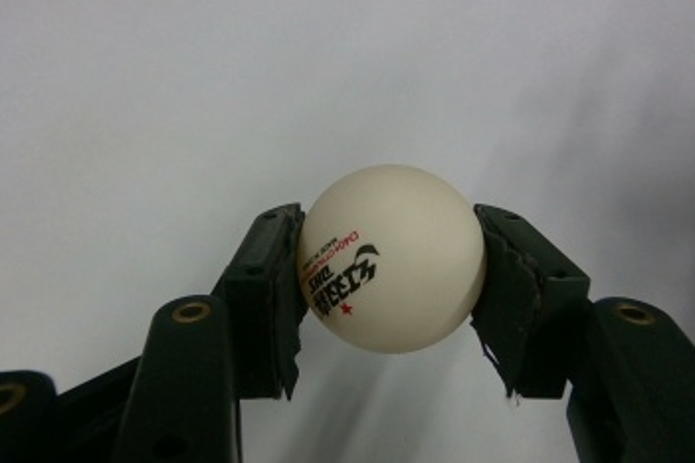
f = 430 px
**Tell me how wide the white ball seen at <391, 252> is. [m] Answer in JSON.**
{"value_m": 0.033}

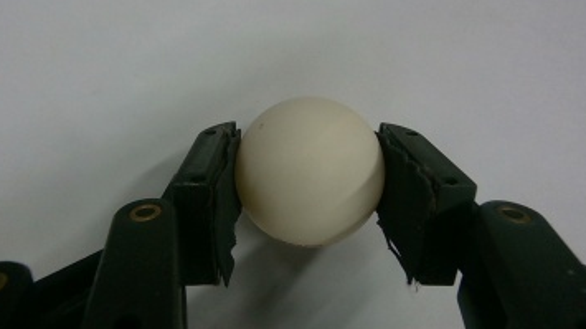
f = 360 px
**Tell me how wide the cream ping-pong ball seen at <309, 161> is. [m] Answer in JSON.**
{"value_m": 0.034}

